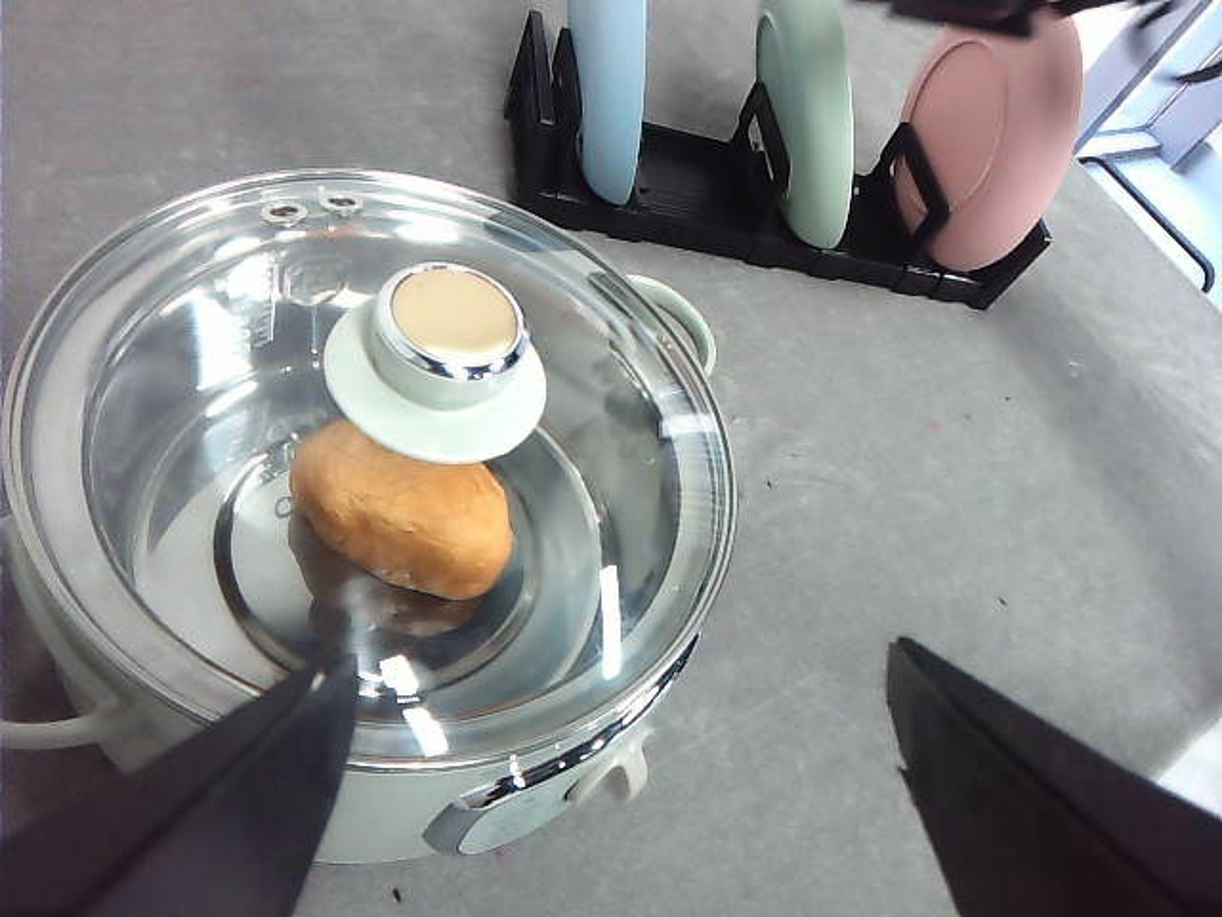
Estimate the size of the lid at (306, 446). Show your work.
Physical size ≈ 23.9 cm
Opposite edges: (18, 361), (723, 570)
Size in pixels = √((723 - 18)² + (570 - 361)²) = 735 px
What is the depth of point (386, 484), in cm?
33.3
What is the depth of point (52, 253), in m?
0.455
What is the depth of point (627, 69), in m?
0.483
